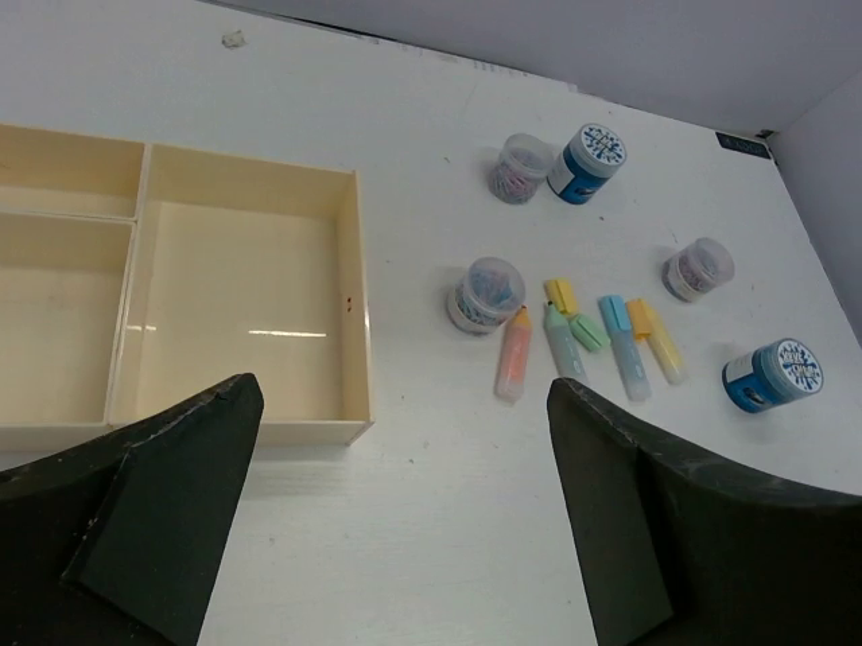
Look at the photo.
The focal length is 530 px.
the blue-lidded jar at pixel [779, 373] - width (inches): 2.5
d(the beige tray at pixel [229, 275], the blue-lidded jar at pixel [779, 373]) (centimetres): 55.0
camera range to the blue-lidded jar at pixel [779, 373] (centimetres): 53.9
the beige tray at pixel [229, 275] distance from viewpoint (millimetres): 459
